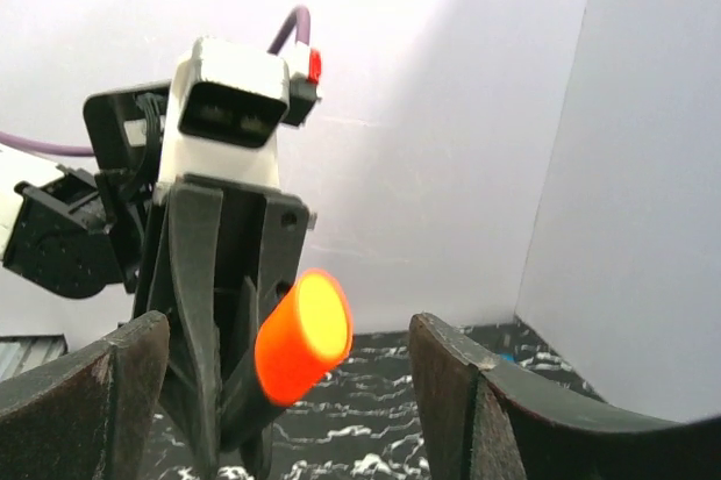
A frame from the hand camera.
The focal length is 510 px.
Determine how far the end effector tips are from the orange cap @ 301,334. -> around 2.5 centimetres
